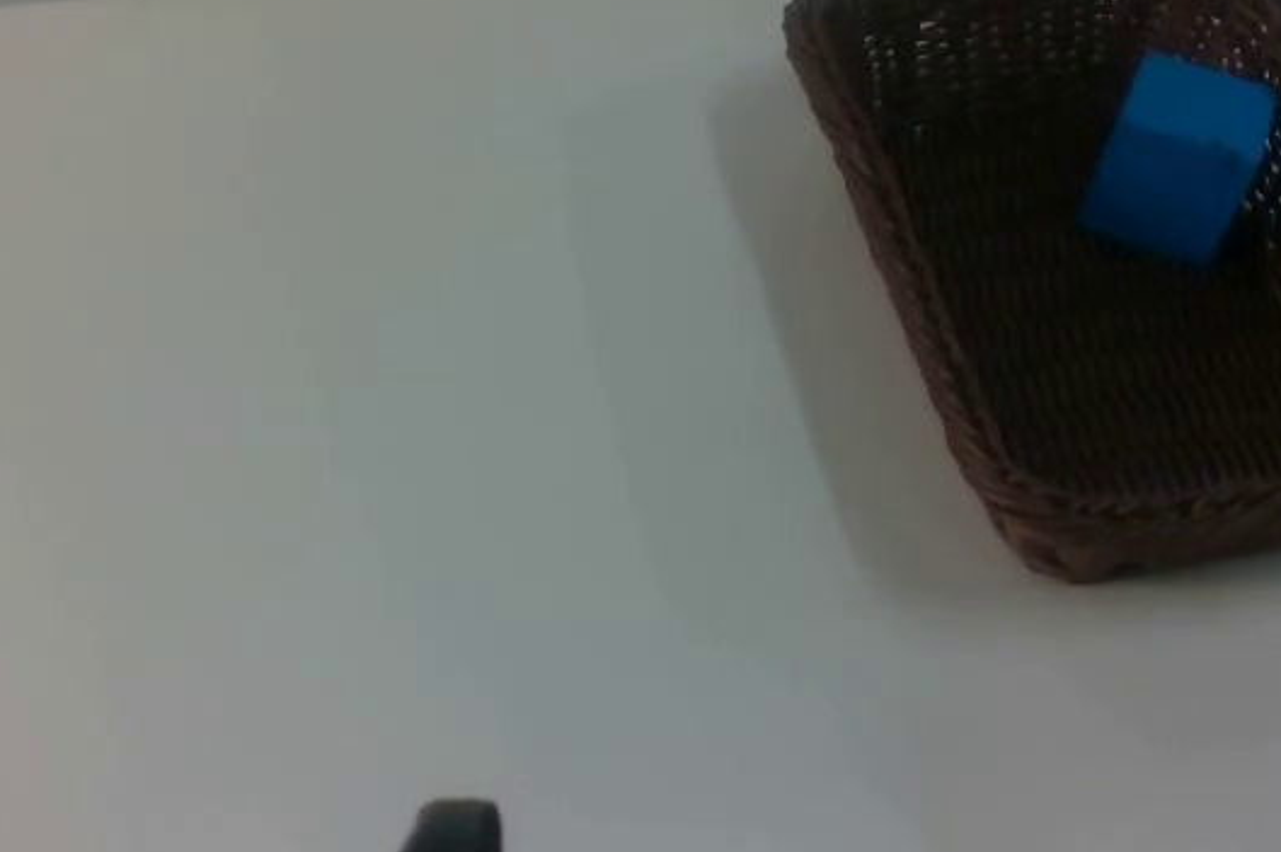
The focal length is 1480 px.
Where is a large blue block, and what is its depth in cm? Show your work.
Location: (1182, 158)
Endpoints: (1151, 249), (1215, 72)
Span in pixels = √((1215 − 1151)² + (249 − 72)²) = 188 px
Actual span ≈ 6.6 cm
Depth = focal length × actual span / span in pixels = 1480 × 6.6 / 188 = 52.0 cm
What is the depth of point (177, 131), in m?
0.66
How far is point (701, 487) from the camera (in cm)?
51.5
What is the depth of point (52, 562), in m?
0.50
